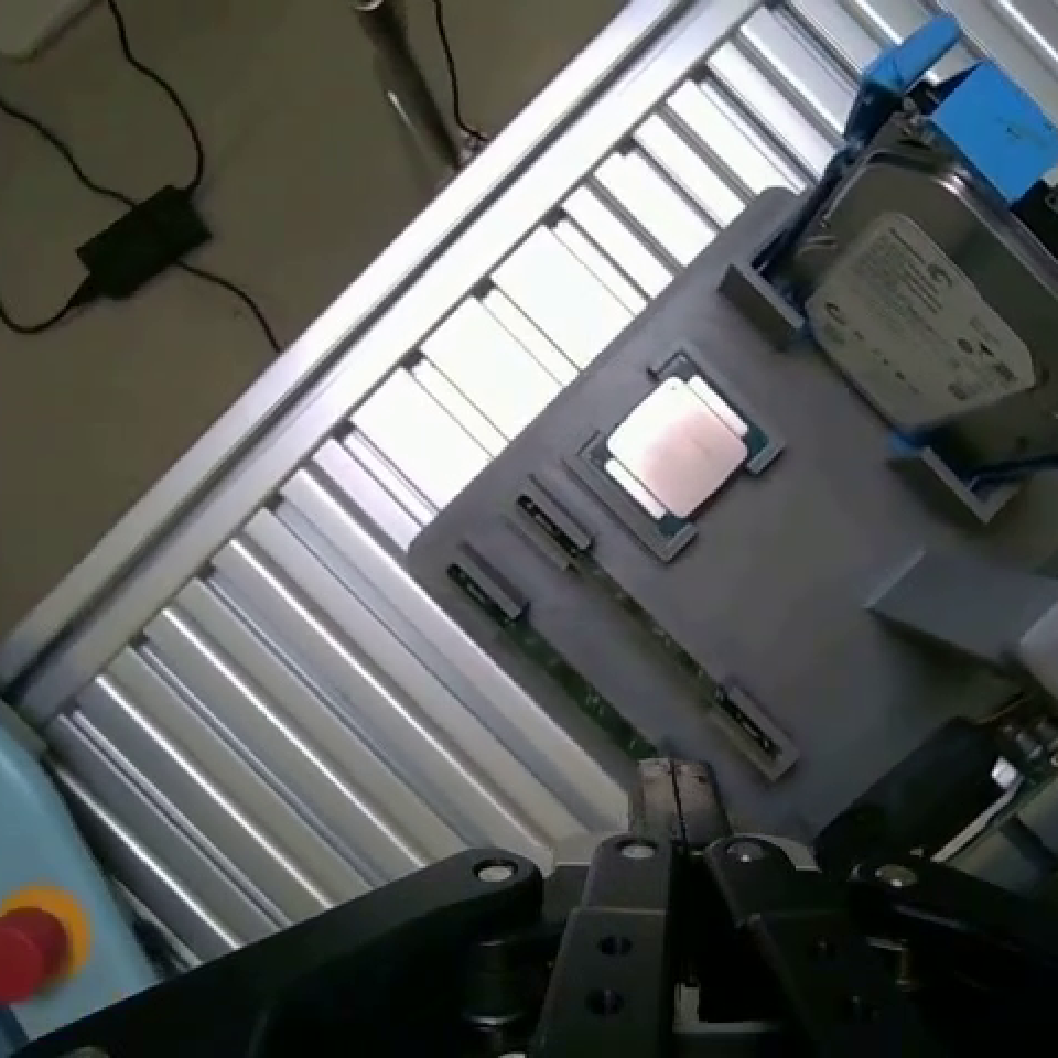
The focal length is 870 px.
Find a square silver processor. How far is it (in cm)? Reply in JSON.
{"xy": [677, 446], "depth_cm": 32.2}
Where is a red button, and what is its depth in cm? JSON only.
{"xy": [16, 957], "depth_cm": 29.1}
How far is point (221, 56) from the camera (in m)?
1.14
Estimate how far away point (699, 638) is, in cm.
33.8
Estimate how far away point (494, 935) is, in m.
0.10
